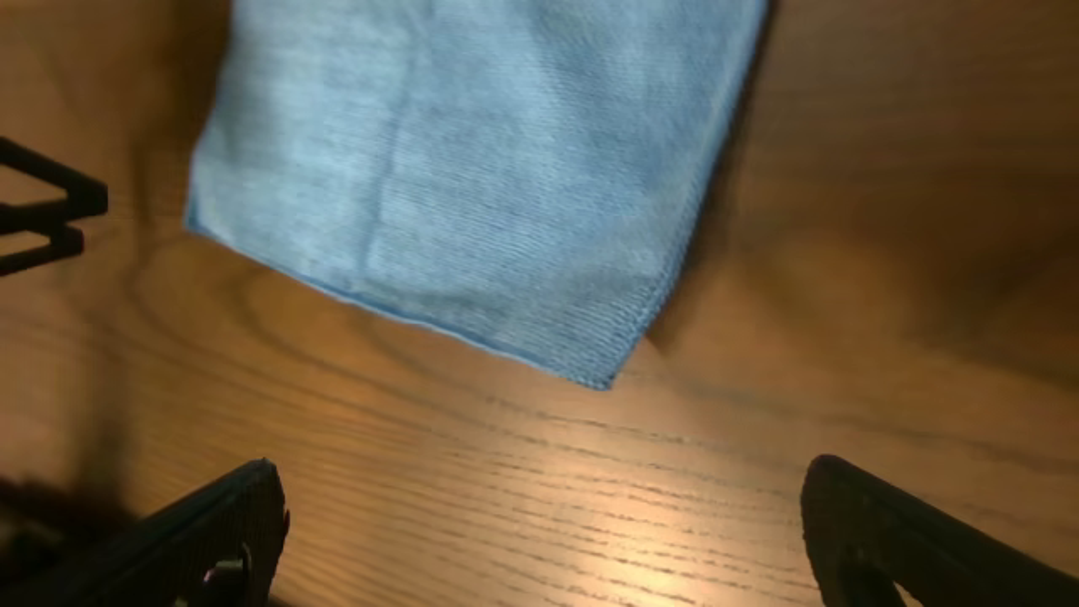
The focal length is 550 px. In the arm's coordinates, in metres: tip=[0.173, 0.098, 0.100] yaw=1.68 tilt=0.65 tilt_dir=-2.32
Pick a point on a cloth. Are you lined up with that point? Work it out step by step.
Cloth: pixel (459, 145)
Going straight down, the gripper lands at: (677, 411)
Gap right in the image ≈ -0.093 m
Gap up in the image ≈ 0.109 m
Image right, in the arm's axes = (cos(yaw), sin(yaw)) = (cos(1.68), sin(1.68)) = (-0.109, 0.994)
Image up, in the arm's axes = (-sin(yaw), cos(yaw)) = (-0.994, -0.109)
Move = gap right × image right + gap up × image up = -0.093 × (-0.109, 0.994) + 0.109 × (-0.994, -0.109) = (-0.098, -0.104) m
Goal = tip + move = (0.173, 0.098) + (-0.098, -0.104) = (0.075, -0.006) m
Distance to move = √((-0.098)² + (-0.104)²) = 0.143 m
Lined up (within 0.02 m)? 0.143 ≥ 0.02, so no
